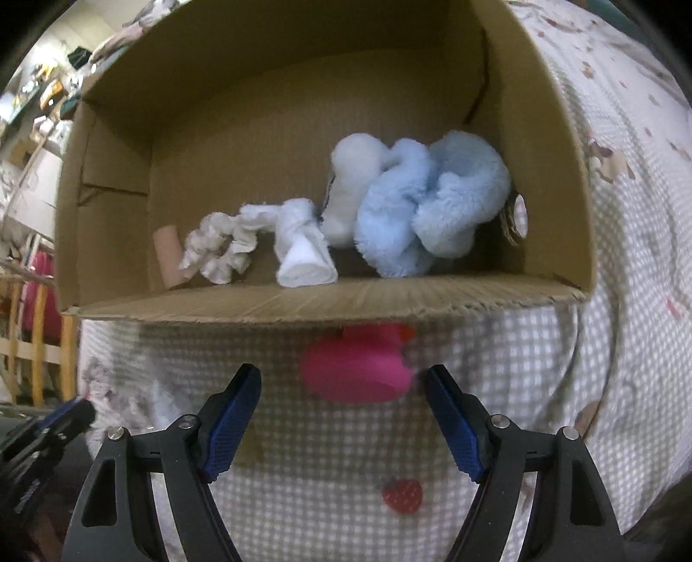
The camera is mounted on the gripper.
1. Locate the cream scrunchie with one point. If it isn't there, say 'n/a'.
[219, 251]
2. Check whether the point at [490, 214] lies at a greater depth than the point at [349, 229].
no
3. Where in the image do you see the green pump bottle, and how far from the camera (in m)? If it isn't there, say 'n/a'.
n/a
